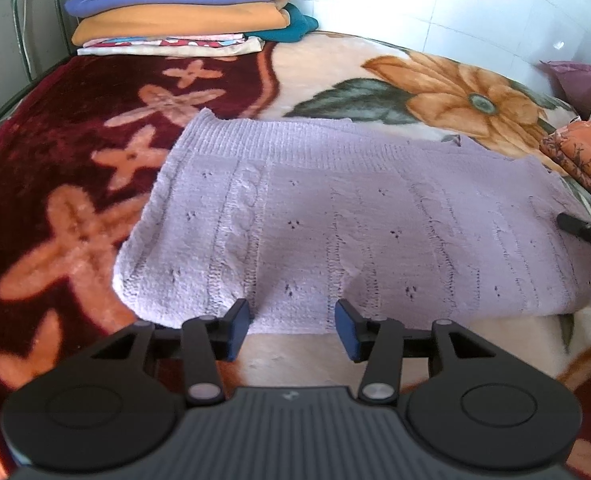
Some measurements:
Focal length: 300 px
Operator: Give me the depth of pixel (154, 310). (in centimetres)
Robot: 15.9
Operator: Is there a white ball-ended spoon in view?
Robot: no
Operator: Give the depth of pixel (307, 206) relative to the camera. (in centimetres)
Robot: 22.4
